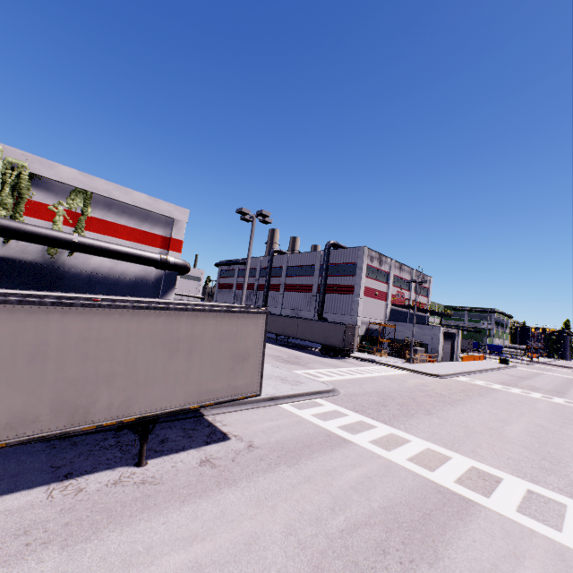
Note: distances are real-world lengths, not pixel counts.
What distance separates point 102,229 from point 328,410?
693 inches

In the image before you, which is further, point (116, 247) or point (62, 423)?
point (116, 247)

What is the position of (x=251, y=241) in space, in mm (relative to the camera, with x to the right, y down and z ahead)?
(-2218, -2836, 17969)

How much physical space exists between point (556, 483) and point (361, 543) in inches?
310

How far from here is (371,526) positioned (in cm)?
596

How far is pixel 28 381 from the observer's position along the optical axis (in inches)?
216

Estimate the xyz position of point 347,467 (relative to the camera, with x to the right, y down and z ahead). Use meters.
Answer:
(1.77, 5.23, 8.27)

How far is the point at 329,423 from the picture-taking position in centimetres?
1168

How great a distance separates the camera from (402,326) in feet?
142

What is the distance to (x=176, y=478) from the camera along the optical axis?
6746mm

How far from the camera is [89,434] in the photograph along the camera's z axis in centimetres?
826

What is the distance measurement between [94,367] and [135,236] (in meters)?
16.0

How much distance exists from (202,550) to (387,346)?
43541 mm

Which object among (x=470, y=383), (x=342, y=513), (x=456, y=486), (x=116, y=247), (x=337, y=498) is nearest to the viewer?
(x=342, y=513)

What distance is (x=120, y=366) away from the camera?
6543 millimetres

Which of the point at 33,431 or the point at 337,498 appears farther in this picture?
the point at 337,498

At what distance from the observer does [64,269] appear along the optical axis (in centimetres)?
1731

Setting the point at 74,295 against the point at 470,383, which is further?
the point at 470,383

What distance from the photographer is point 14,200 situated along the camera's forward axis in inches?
619

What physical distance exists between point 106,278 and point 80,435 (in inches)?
516

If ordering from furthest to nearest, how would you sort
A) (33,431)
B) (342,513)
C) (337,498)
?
(337,498) → (342,513) → (33,431)

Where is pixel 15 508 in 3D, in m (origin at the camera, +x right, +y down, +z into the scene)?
(-4.97, 4.07, 5.26)

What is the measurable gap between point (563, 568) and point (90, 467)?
1005 cm
